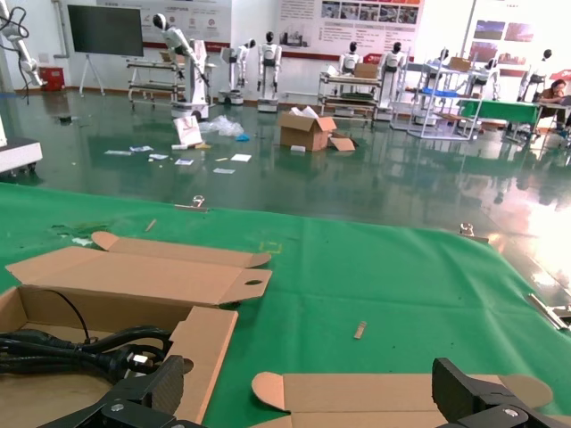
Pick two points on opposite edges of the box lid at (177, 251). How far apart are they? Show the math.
Real size ≈ 29.2 cm
Endpoints: (93, 240), (265, 263)
Size in the image = √((265 − 93)² + (263 − 240)²) = 174 px
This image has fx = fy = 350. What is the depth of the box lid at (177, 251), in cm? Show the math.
Distance from the camera = focal length × real size ÷ size in the image = 350 × 29.2 ÷ 174 = 58.7 cm
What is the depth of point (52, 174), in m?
2.972
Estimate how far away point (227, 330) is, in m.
0.357
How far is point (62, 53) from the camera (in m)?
5.786
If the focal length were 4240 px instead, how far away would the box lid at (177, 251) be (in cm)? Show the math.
Distance from the camera = focal length × real size ÷ size in the image = 4240 × 29.2 ÷ 174 = 711.5 cm
